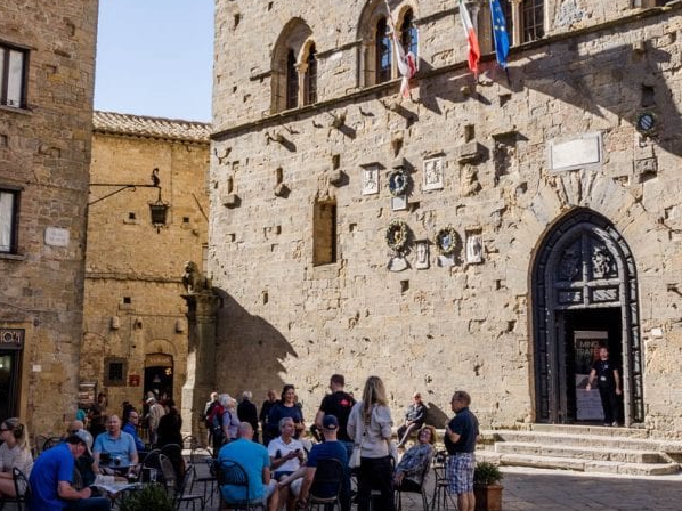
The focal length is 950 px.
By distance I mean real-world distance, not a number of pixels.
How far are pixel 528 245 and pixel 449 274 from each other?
1722 millimetres

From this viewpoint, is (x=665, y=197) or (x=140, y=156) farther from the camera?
(x=140, y=156)

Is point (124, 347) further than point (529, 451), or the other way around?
point (124, 347)

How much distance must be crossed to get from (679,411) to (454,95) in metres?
6.84

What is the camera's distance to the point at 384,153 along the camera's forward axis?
719 inches

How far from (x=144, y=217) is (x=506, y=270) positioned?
1432 cm

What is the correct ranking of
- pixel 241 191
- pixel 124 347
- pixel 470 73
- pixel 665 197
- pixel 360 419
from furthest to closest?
pixel 124 347 > pixel 241 191 > pixel 470 73 > pixel 665 197 > pixel 360 419

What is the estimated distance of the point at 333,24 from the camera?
1992 centimetres

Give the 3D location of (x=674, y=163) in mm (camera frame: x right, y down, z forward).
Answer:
(5026, -1384, 14075)

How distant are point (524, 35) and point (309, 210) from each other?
5.78 m

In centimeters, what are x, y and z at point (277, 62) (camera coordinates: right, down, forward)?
(-143, -439, 2133)

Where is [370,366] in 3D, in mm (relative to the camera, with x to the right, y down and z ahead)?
(559, 2107, 18070)

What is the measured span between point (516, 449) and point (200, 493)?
553cm

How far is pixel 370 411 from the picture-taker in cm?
873

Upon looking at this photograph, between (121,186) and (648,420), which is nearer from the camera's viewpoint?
(648,420)

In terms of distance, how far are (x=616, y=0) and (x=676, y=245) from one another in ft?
13.6

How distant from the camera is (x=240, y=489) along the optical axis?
8.71 m

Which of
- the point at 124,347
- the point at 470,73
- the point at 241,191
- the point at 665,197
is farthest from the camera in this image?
the point at 124,347

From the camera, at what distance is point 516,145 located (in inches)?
636

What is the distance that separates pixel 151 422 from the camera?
1618 centimetres

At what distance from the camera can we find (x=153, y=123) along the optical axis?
28.8m

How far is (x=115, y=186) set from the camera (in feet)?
88.9

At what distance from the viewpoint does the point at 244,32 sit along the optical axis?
22.1 metres
